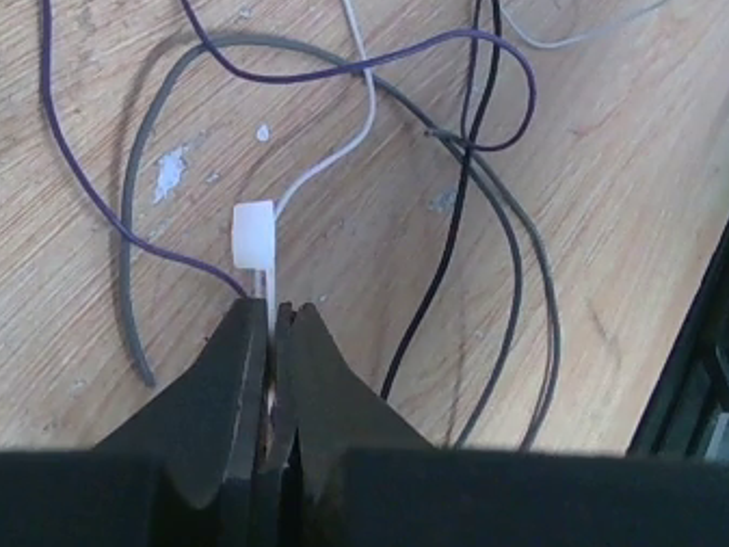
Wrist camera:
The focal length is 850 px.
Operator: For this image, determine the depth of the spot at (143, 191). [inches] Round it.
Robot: 8 inches.
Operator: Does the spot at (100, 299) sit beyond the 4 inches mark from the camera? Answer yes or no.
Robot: Yes.
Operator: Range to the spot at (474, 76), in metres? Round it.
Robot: 0.32 metres.
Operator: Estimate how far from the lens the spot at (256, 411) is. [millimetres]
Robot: 93 millimetres.
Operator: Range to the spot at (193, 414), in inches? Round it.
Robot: 4 inches.
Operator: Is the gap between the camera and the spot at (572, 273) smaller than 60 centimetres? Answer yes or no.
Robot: Yes.
